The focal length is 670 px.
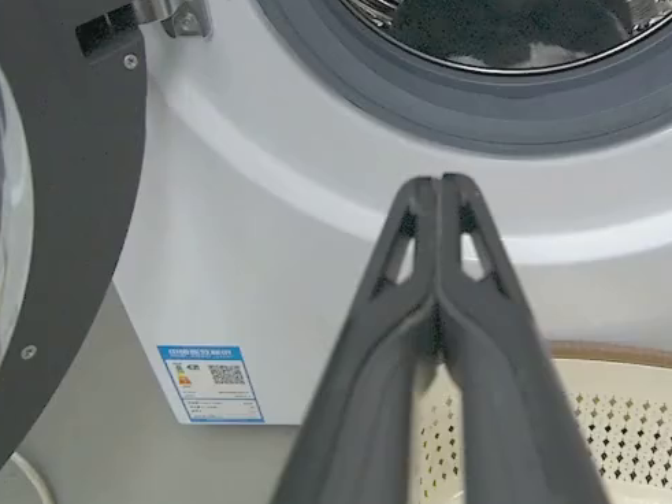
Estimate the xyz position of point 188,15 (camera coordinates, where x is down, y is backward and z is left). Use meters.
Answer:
(-0.135, -0.383, 0.086)

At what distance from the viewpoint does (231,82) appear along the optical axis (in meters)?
0.416

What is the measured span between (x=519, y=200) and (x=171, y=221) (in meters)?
0.237

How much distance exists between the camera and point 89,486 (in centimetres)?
66.3

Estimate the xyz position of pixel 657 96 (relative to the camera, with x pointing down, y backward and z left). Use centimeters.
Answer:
(-9.2, -37.5, -19.3)

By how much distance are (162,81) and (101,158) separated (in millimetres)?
74

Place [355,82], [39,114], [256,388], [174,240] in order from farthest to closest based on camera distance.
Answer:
[256,388] → [174,240] → [355,82] → [39,114]

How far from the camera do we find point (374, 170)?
446 millimetres

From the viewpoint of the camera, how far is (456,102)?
0.424 meters

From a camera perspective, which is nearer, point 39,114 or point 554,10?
point 39,114

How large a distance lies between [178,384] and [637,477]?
39.0 centimetres

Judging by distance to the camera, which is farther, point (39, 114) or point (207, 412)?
point (207, 412)

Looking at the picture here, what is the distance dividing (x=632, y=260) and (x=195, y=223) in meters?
0.301

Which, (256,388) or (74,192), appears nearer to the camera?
(74,192)

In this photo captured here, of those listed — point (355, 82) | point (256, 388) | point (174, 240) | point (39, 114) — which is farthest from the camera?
point (256, 388)

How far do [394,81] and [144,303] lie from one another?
0.265 meters

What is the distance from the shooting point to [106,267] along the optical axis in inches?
15.28

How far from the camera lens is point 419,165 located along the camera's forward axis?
1.433 feet

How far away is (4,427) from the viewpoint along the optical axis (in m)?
0.374

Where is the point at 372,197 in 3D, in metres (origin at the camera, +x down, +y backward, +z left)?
(-0.037, -0.459, -0.024)

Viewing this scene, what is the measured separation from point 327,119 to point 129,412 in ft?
1.357

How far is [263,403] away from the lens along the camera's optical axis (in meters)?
0.617

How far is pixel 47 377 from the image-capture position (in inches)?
15.22
